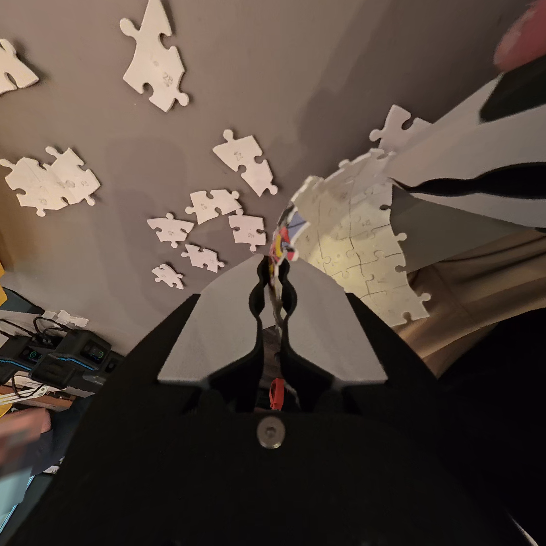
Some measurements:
Q1. Pixel (x=302, y=470) and pixel (x=229, y=242): which of them is farther from the lens? Reply in plain English.
A1. Pixel (x=229, y=242) is further away.

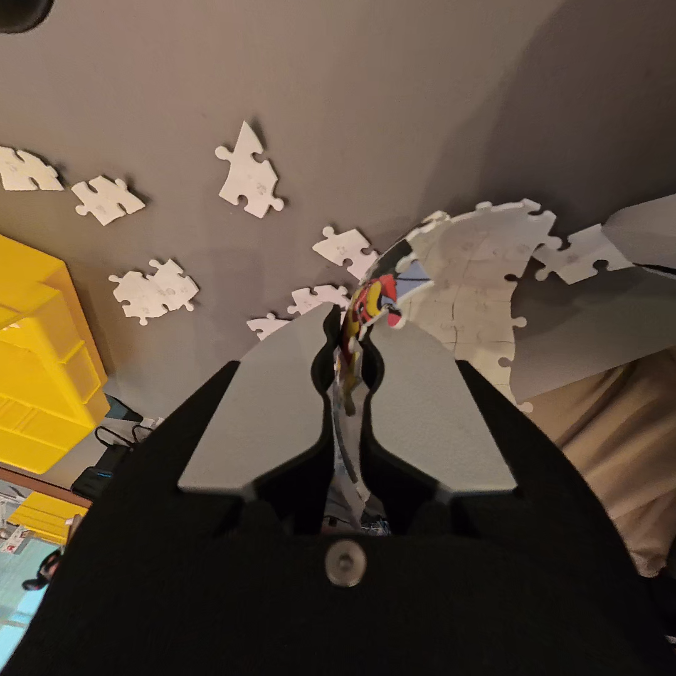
Q2. Pixel (x=326, y=18) and pixel (x=18, y=175): which of them is farther from the lens? Reply in plain English.
A2. Pixel (x=18, y=175) is further away.

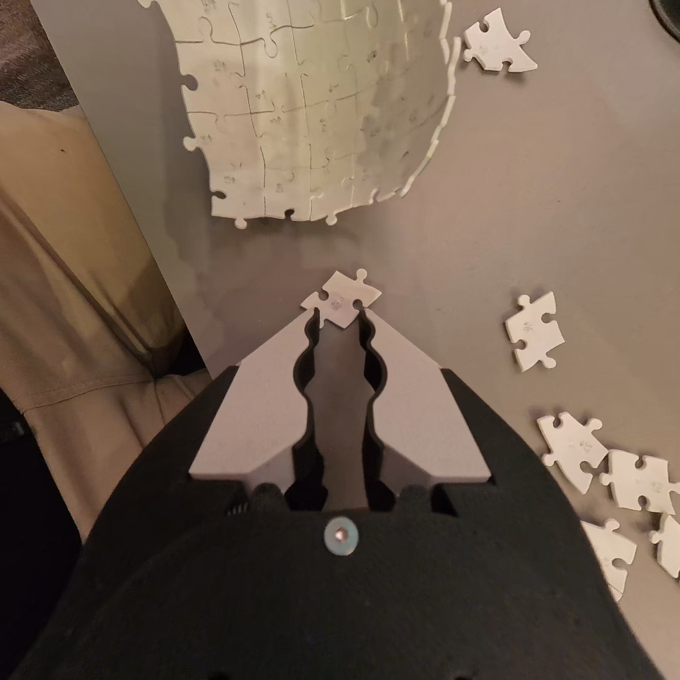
Q3. Pixel (x=147, y=252) and pixel (x=666, y=668): which of them is farther from the lens? Reply in plain English.
A3. Pixel (x=147, y=252) is further away.

